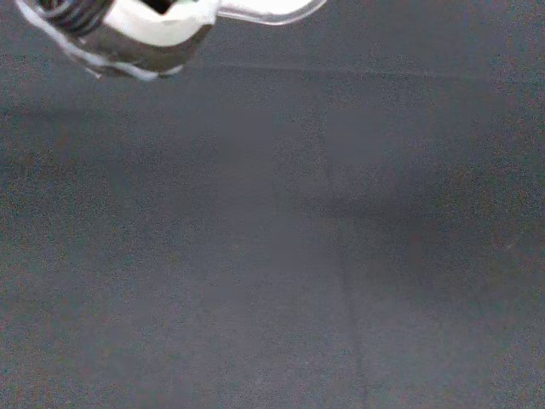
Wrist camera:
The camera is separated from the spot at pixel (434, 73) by 54.9 cm.
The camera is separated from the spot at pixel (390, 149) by 43.5 cm.
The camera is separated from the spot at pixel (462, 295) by 32.0 cm.
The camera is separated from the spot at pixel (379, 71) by 54.3 cm.
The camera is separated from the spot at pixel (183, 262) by 32.1 cm.
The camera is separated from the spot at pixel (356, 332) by 29.2 cm.
